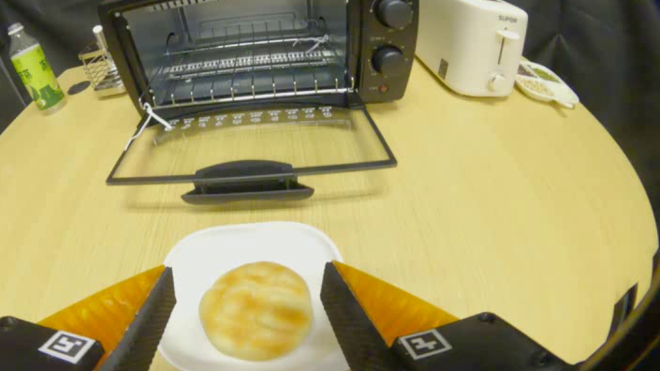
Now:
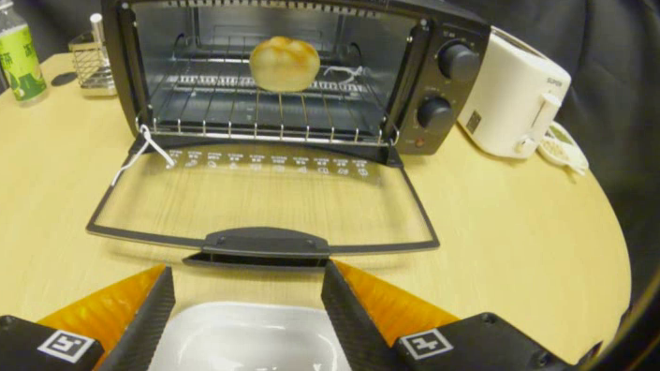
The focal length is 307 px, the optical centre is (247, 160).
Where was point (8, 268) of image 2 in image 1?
[45, 232]
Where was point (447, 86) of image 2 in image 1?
[391, 34]
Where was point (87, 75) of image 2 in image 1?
[99, 80]
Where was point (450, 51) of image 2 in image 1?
[382, 4]
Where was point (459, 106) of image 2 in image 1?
[409, 50]
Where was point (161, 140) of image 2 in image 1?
[161, 113]
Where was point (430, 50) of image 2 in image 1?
[364, 6]
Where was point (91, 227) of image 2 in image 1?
[110, 180]
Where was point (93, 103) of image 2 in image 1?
[106, 102]
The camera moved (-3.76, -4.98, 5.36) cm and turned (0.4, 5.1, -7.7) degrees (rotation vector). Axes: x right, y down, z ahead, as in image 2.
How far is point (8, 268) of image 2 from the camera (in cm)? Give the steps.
In image 1: (45, 232)
Lens distortion: too large to triangulate
Estimated depth ≈ 19.1 cm
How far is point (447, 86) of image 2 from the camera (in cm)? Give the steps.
In image 1: (391, 34)
Lens distortion: too large to triangulate
Estimated depth ≈ 22.7 cm
